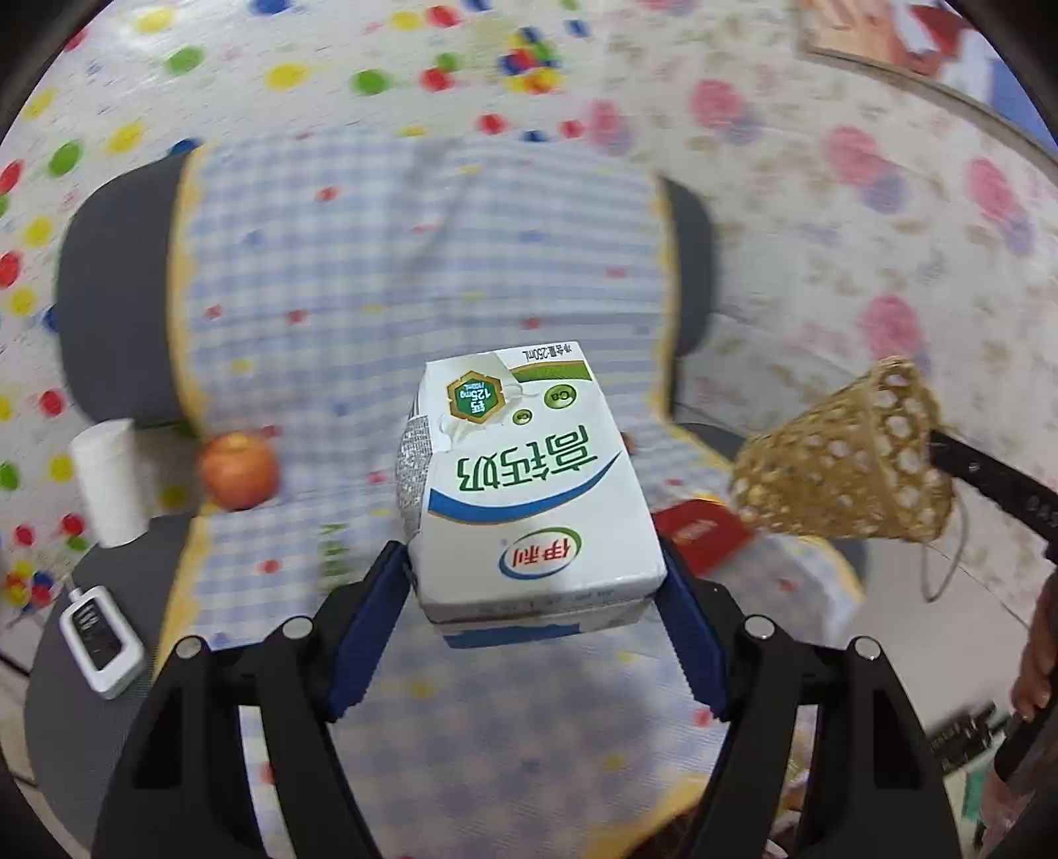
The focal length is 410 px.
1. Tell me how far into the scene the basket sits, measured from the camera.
137 mm
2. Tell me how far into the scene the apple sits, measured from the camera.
297 mm
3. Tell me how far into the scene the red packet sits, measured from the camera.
322 mm
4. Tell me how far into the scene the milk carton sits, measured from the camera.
107 mm
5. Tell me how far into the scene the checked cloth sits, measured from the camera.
344 mm
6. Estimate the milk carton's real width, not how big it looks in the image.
65 mm
